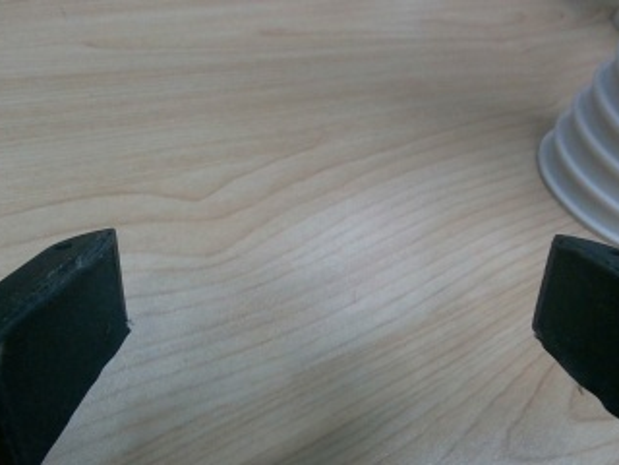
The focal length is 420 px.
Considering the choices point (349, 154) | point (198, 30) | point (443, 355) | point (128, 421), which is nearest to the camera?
point (128, 421)

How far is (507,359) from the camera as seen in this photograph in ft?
0.463

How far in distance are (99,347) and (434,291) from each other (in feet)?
0.371

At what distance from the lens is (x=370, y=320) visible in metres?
0.140

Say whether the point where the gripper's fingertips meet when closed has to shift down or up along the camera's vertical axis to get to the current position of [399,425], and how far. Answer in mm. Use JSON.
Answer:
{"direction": "down", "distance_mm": 48}

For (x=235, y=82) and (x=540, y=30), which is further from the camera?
(x=540, y=30)

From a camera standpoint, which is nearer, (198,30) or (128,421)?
(128,421)

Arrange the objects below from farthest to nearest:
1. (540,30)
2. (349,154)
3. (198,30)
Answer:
(540,30) → (198,30) → (349,154)

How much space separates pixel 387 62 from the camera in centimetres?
24.2

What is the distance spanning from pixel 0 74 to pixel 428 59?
223 mm

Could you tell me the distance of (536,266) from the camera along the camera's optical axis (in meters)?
0.169

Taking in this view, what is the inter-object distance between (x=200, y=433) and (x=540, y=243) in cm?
15.0

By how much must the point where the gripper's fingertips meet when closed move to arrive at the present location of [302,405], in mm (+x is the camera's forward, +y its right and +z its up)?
(5, -6, -42)

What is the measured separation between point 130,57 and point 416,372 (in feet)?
0.624

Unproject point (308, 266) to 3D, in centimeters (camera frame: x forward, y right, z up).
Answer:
(14.8, 0.0, -1.2)

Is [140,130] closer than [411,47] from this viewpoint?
Yes

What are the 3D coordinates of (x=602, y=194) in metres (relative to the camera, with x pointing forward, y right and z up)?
(0.177, 0.120, 0.015)

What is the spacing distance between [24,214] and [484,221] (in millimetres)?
174

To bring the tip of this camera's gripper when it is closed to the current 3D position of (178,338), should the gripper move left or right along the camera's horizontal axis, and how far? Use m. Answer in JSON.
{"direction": "left", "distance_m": 0.043}

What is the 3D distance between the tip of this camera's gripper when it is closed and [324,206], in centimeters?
5.5

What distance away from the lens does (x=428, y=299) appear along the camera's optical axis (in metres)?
0.149

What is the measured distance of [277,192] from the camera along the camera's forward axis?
0.166 m

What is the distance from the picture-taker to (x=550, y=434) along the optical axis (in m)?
0.129

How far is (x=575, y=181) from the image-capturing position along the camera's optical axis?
7.25 inches

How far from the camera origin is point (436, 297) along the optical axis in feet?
0.494

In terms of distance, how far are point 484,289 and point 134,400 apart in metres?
0.123

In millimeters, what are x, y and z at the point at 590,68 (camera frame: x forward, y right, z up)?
(287, 188, 109)
